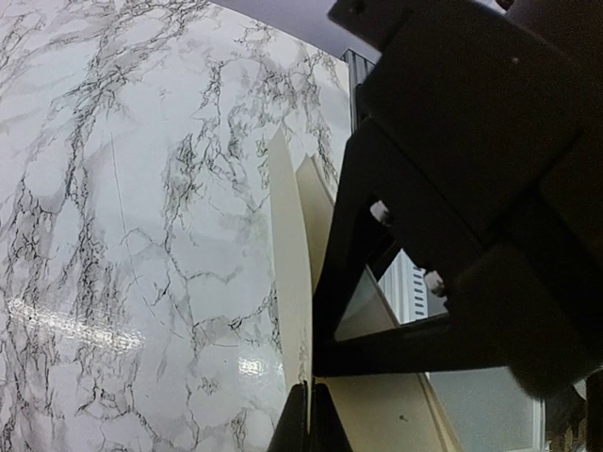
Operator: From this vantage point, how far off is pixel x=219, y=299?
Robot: approx. 10.7 inches
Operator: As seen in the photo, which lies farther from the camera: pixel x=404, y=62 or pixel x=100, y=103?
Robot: pixel x=100, y=103
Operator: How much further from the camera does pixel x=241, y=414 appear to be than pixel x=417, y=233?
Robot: approx. 7.0 inches
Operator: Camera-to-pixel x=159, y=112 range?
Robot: approx. 12.0 inches
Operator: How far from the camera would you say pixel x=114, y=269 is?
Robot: approx. 9.1 inches
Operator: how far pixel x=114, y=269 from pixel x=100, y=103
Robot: approx. 7.3 inches
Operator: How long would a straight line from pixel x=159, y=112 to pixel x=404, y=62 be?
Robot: approx. 13.0 inches
